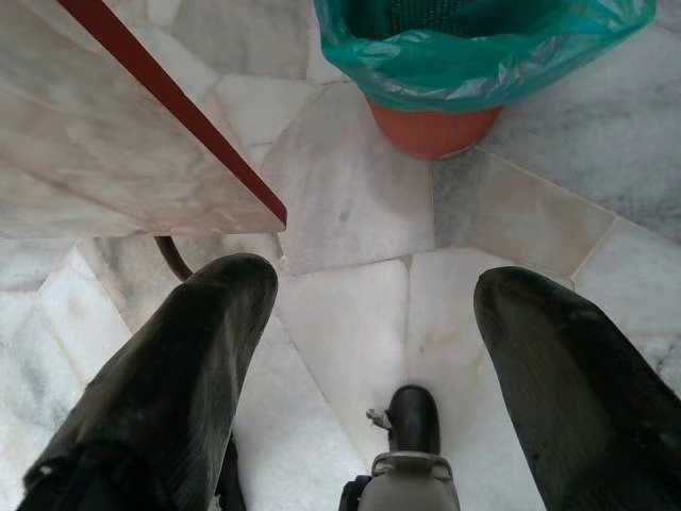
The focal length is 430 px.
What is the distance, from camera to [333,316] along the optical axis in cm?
66.7

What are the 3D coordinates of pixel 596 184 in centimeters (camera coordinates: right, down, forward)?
(38.4, -9.9, 64.1)

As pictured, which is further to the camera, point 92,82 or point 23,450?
point 23,450

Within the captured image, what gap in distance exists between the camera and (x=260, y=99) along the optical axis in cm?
75.2

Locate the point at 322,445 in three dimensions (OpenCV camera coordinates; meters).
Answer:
(-0.031, 0.295, 0.636)

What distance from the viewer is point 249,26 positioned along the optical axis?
2.567ft

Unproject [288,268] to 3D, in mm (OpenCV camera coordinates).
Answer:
(-89, 31, 693)

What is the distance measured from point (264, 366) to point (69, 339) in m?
0.362

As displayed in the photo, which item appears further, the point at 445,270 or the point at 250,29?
the point at 250,29

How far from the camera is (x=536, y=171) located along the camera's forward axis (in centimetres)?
65.6

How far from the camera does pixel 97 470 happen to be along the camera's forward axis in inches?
3.17

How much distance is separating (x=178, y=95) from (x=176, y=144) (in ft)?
0.085

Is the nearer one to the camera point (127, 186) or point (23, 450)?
point (127, 186)

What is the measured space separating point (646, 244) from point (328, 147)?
0.506 meters

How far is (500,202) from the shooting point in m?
0.656

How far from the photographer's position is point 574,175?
0.648m

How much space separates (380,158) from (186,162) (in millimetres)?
476

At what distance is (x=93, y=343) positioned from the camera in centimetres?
72.7

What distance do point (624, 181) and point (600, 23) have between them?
13.22 inches

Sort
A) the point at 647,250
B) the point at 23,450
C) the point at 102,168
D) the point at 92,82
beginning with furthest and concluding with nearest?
1. the point at 23,450
2. the point at 647,250
3. the point at 102,168
4. the point at 92,82

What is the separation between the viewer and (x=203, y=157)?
251 millimetres

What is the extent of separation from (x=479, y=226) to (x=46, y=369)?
77.5 cm

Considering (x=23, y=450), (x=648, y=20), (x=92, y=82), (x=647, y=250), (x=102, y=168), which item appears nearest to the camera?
(x=92, y=82)
